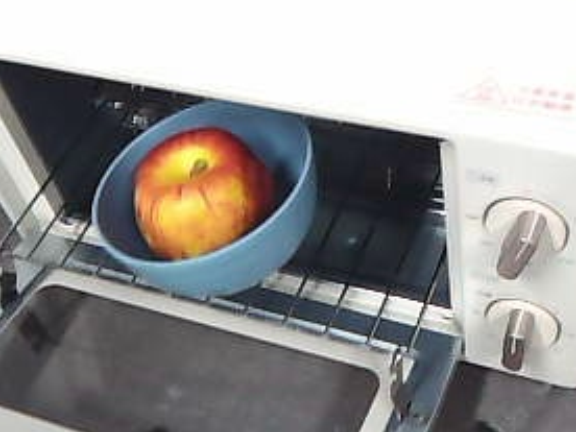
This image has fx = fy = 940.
**What's the z-distance of the spot at pixel (495, 67) from the camera?**
The camera is 40.0 centimeters from the spot at pixel (495, 67).

**how far away is the apple from the camera in this shot**
I'd estimate 46.2 centimeters.

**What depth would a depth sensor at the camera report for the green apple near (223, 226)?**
I can't see the green apple here.

**Find the bowl and give the pixel.**
(257, 245)

**From where this photo was taken, how far away is the spot at pixel (284, 301)?**
Depth: 54.5 centimeters.

